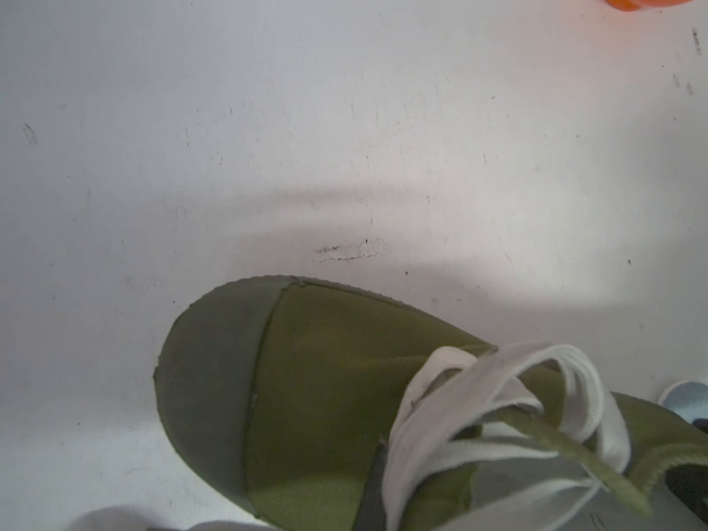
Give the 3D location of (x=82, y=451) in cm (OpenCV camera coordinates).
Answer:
(-12.2, 7.8, 13.7)

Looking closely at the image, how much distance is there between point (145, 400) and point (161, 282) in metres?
0.05

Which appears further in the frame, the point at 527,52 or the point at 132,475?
the point at 527,52

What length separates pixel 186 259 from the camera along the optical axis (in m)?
0.15

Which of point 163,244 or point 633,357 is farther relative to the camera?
point 633,357

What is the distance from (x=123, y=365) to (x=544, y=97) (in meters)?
0.29

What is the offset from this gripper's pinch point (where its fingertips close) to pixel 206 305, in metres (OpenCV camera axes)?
(-0.077, -0.034, 0.056)

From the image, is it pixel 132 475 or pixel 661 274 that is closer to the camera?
pixel 132 475

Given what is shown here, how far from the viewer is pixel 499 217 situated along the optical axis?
7.27 inches

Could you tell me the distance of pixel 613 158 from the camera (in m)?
0.20

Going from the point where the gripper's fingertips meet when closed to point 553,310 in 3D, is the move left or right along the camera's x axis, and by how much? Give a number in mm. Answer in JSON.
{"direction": "right", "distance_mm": 122}

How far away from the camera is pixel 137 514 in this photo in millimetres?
136

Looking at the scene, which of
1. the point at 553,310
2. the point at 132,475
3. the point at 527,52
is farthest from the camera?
the point at 527,52

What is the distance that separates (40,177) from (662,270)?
1.217 ft

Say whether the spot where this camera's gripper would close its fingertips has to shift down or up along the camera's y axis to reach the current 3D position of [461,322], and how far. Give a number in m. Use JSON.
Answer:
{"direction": "up", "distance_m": 0.022}

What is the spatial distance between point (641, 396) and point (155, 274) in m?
0.30

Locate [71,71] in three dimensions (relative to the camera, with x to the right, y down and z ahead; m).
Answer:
(-0.141, -0.091, 0.159)

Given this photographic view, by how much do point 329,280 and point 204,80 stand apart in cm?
12.3

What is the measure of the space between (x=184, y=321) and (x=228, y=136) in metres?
0.09

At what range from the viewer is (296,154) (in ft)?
0.56

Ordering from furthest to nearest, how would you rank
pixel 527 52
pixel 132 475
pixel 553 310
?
pixel 527 52 → pixel 553 310 → pixel 132 475

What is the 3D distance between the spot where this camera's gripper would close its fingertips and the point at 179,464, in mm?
104

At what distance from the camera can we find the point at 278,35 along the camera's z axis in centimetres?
17.8

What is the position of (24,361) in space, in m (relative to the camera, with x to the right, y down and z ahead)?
(-0.147, 0.040, 0.139)

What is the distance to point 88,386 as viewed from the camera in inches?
5.54

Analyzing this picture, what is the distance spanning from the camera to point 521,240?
0.18 m

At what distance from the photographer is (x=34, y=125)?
0.502 feet
